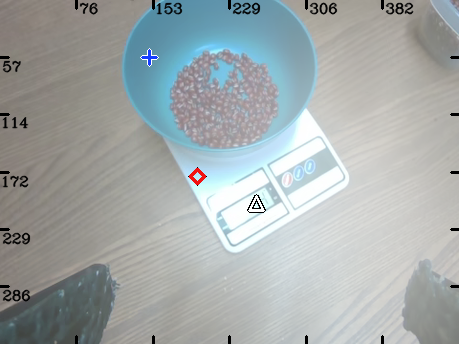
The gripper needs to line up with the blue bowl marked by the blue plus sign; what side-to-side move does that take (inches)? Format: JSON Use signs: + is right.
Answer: {"right_in": -4.3}
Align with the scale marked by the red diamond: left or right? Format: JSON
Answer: {"value": "left"}
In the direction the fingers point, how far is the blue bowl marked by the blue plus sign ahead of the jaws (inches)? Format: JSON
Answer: {"value_in": 9.5}
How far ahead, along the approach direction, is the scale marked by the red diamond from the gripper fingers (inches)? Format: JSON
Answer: {"value_in": 8.4}
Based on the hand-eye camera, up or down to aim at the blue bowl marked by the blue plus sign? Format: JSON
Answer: {"value": "up"}
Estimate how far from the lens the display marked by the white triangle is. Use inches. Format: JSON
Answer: {"value_in": 12.6}
